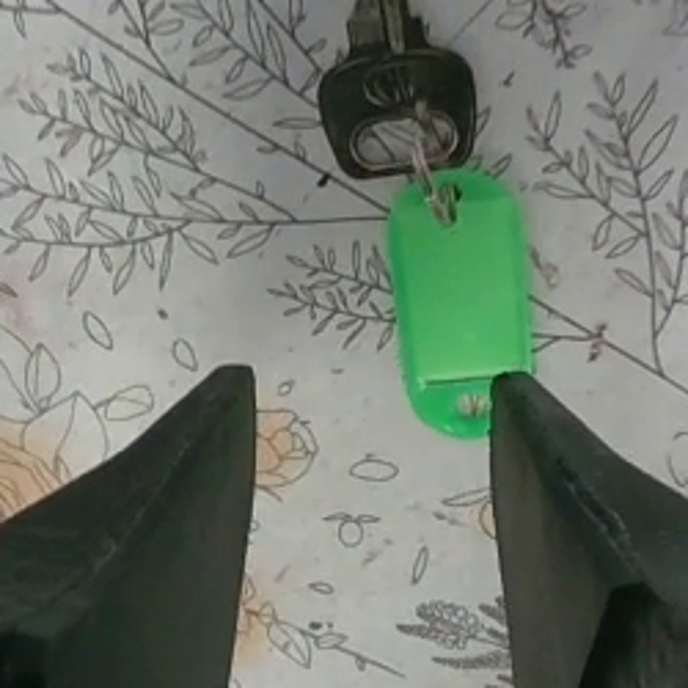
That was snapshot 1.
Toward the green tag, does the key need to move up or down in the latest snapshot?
Down
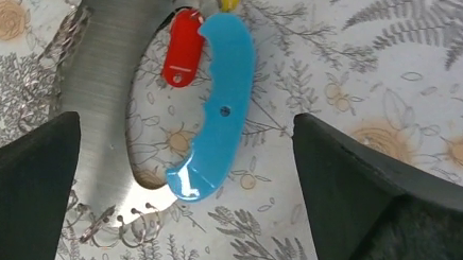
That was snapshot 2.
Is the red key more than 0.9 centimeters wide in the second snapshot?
Yes
